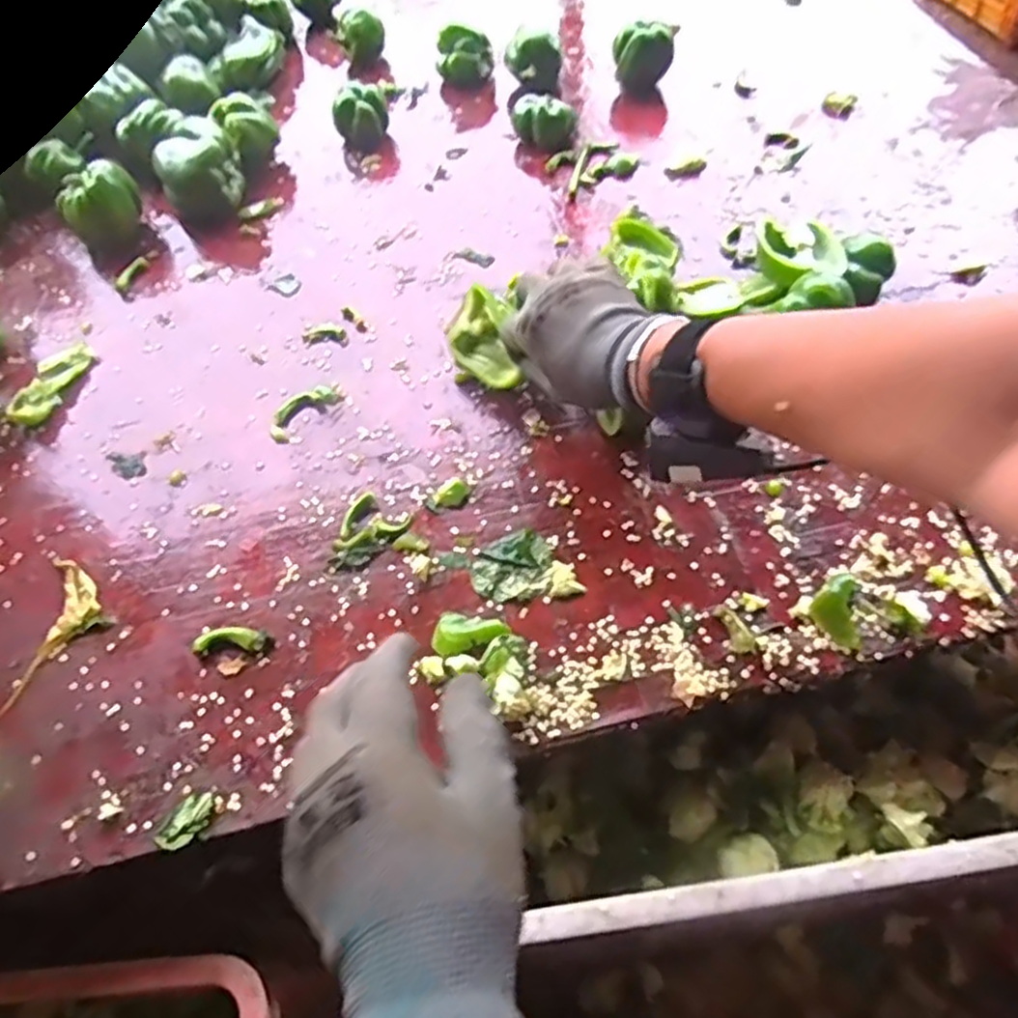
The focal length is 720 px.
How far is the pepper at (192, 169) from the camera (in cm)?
72.9
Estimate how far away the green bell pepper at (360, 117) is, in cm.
78.1
